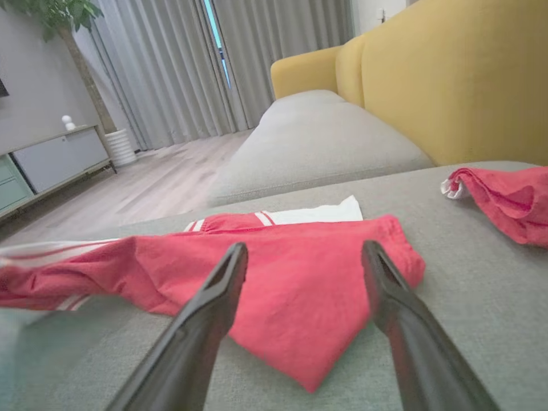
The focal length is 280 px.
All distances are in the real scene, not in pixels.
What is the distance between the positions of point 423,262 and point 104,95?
13.834 feet

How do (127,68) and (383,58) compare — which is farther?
(127,68)

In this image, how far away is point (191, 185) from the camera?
202.3 cm

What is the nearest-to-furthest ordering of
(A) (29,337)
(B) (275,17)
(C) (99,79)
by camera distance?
(A) (29,337)
(B) (275,17)
(C) (99,79)

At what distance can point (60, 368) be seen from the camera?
0.23m

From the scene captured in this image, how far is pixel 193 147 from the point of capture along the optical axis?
3407 mm

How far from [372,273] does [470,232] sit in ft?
0.77

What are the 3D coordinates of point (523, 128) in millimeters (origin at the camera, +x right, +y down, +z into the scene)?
(467, -147, 486)

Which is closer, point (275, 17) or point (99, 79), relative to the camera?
point (275, 17)

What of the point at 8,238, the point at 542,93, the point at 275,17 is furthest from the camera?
the point at 275,17

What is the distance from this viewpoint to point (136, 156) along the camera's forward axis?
374.3 cm

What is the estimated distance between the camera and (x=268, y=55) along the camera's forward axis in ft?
11.24

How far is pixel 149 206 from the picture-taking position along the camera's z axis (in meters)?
1.81

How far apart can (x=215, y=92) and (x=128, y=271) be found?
12.237 feet

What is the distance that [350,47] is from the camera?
1.80m

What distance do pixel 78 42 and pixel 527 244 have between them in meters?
4.34

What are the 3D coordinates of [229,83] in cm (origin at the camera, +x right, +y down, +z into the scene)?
(-53.1, -148.2, 361.3)

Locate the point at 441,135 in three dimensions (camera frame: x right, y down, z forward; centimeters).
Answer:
(37.0, -15.7, 60.0)

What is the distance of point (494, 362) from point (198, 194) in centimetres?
175.5

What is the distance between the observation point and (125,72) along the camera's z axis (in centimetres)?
368.1

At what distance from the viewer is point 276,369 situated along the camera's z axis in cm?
18.3

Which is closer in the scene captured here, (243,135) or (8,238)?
(8,238)

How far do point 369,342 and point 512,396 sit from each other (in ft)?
0.28
